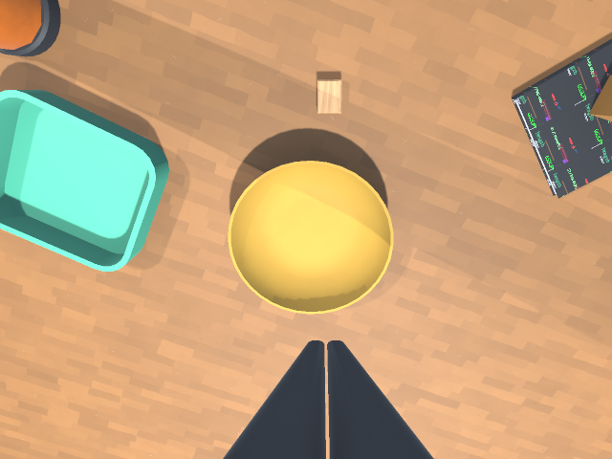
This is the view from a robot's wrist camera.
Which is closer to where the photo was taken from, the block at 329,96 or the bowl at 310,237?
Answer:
I'd say the block.
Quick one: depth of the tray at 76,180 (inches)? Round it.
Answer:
Roughly 17 inches from the viewpoint.
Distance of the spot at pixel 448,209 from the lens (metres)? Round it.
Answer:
I'd say 0.43 metres.
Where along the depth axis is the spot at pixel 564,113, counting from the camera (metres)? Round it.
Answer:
Roughly 0.38 metres from the viewpoint.
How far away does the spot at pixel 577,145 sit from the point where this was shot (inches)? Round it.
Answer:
Estimated at 15 inches.
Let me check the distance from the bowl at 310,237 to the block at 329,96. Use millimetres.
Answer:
They're about 158 millimetres apart.
